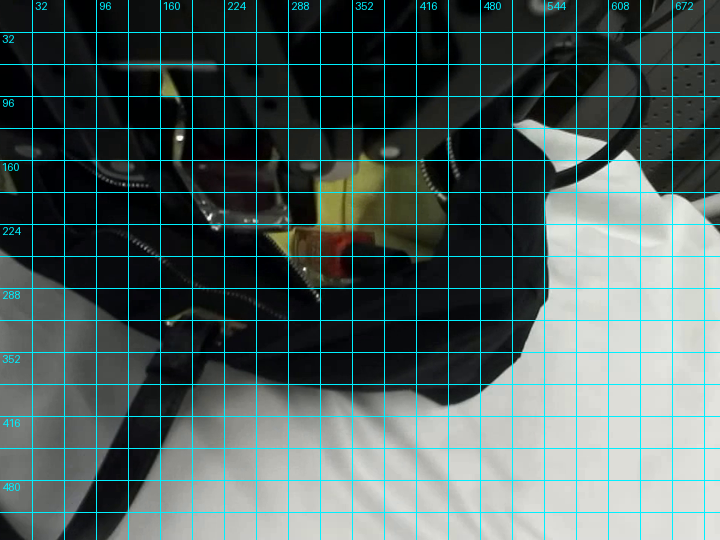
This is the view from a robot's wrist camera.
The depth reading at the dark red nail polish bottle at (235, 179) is 13.5 centimeters.
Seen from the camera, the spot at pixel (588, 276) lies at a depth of 39.3 centimeters.
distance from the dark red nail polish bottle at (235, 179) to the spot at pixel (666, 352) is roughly 35.6 centimeters
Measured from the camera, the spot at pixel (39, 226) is 23.9 centimeters away.
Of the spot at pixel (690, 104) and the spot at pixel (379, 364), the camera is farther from the spot at pixel (690, 104).
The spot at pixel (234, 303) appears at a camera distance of 23.2 centimeters.
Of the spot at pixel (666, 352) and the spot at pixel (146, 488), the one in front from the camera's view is the spot at pixel (146, 488).
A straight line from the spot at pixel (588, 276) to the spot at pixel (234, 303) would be 26.8 centimeters long.
